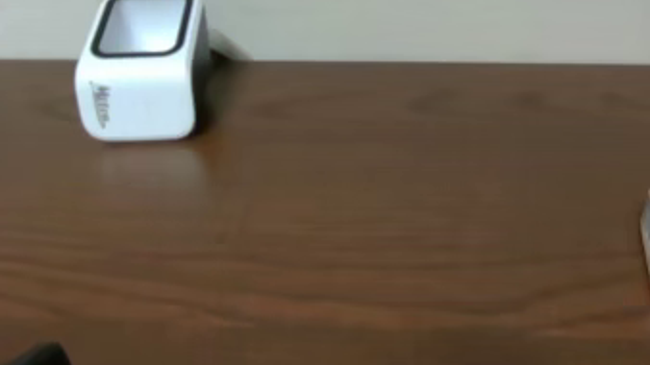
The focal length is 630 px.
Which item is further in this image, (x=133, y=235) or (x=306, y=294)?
(x=133, y=235)

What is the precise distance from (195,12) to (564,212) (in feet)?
1.074

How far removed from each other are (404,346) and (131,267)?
16.8 centimetres

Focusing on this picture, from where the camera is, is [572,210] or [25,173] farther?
[25,173]

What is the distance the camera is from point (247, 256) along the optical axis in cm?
37.9

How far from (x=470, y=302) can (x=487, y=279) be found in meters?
0.021

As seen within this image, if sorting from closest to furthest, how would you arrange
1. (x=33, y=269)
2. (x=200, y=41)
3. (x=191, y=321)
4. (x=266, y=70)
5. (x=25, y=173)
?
(x=191, y=321), (x=33, y=269), (x=25, y=173), (x=200, y=41), (x=266, y=70)

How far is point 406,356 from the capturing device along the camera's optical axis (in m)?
0.308

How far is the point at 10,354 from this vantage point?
32.7 cm

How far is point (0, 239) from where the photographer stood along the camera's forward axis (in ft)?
1.336

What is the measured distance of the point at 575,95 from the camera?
53.3cm

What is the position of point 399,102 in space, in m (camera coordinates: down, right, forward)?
(-0.070, 0.065, 0.539)

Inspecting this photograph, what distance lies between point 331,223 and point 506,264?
0.365 feet

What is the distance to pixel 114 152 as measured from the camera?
490 millimetres

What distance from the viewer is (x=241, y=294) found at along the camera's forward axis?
0.351 metres

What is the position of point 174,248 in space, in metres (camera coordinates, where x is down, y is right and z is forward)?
(0.040, -0.091, 0.389)

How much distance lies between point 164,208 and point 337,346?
17.0 cm

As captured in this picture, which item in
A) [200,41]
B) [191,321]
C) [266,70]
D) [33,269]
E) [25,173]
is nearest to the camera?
[191,321]

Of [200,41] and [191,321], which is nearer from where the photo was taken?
[191,321]

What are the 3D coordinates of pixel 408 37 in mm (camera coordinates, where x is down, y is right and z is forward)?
(-141, 82, 595)

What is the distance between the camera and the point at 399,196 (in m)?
0.419

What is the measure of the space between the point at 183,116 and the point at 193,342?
21.2cm

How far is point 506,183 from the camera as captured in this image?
0.425 m
